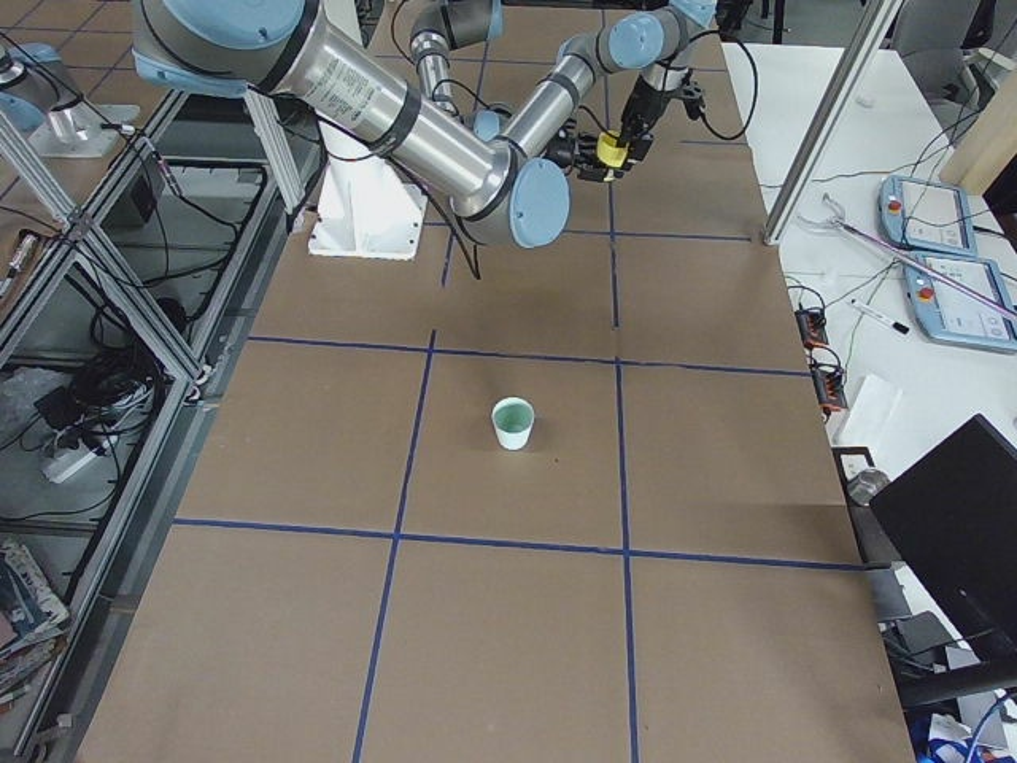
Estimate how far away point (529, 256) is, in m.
1.415
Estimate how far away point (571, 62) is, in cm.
101.3
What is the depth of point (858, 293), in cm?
148.7
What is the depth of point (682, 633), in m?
0.933
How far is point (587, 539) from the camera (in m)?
1.021
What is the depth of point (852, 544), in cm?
101.8
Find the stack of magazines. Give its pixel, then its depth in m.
(32, 617), 1.518 m
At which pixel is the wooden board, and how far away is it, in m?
(987, 147), 1.599 m
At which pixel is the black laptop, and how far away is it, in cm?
(951, 517), 82.8 cm
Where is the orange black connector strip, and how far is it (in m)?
(828, 382), 1.281 m
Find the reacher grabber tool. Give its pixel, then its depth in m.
(911, 259), 1.518 m
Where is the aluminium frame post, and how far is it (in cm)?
(860, 58), 105.6 cm
